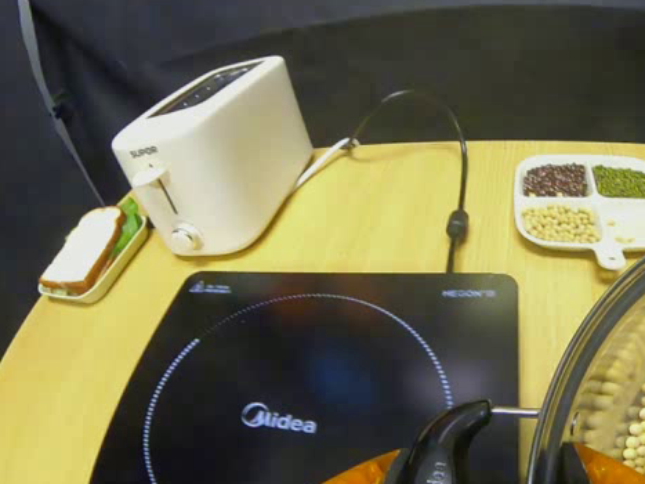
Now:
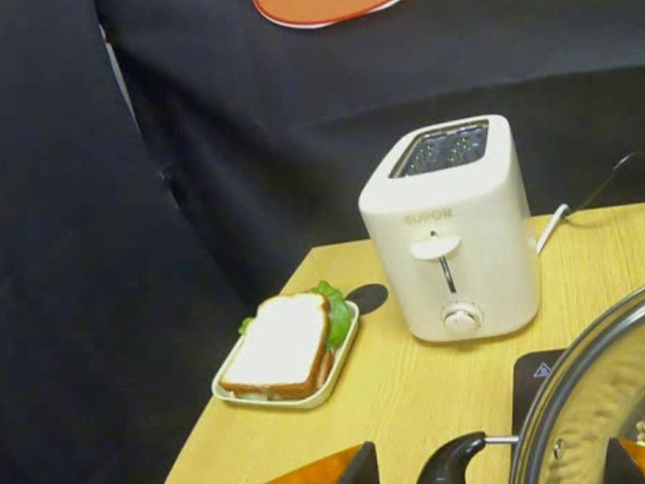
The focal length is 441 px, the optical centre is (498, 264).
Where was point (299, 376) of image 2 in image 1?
[81, 275]
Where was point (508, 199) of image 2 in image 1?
[213, 139]
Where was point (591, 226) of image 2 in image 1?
[368, 160]
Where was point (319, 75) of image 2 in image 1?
[170, 20]
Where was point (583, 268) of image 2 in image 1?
[324, 202]
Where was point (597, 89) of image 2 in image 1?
[401, 30]
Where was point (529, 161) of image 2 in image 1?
[332, 97]
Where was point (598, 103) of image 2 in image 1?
[401, 43]
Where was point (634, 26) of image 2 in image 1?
out of view
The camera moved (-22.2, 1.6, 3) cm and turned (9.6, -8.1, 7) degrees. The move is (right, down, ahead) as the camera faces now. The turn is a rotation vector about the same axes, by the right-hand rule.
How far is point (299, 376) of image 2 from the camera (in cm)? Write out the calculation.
Same point in image 1: (81, 275)
Lens distortion: too large to triangulate
Depth ≈ 31.9 cm
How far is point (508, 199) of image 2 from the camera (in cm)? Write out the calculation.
Same point in image 1: (213, 139)
Lens distortion: too large to triangulate
Depth ≈ 32.2 cm
